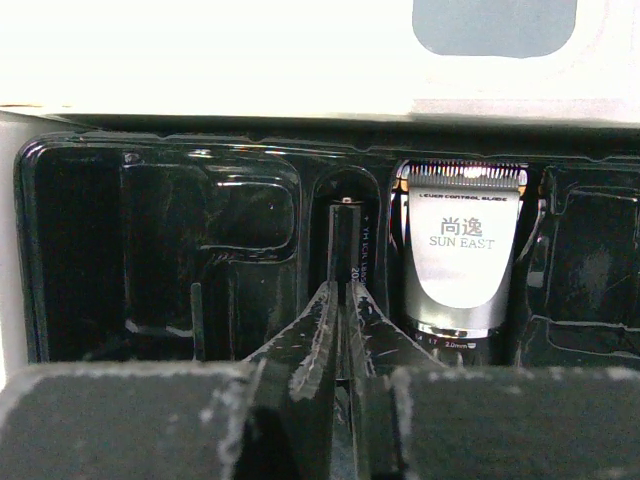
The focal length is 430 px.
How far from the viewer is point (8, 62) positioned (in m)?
0.15

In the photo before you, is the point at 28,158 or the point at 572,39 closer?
the point at 572,39

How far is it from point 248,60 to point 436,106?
0.06m

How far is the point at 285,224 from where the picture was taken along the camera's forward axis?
0.607 ft

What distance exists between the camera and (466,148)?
0.451ft

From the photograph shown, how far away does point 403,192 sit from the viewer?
0.15 meters

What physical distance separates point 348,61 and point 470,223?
0.221 ft

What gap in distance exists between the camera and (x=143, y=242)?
0.20 m

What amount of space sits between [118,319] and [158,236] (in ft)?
0.15

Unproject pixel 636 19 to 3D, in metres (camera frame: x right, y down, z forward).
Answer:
(0.086, -0.060, 0.112)

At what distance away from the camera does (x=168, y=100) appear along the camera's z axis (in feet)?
0.46

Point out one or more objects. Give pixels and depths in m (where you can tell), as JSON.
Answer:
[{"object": "clipper", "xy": [462, 255], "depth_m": 0.146}, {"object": "black tray", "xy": [216, 150]}]

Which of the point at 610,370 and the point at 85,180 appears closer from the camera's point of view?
the point at 610,370

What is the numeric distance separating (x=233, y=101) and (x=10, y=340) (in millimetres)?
126

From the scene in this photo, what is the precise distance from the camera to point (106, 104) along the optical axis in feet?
0.48

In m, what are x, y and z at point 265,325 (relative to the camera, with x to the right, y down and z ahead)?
(-0.024, 0.037, 0.189)

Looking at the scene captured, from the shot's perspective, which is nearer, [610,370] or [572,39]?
[610,370]

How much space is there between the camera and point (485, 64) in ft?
0.40
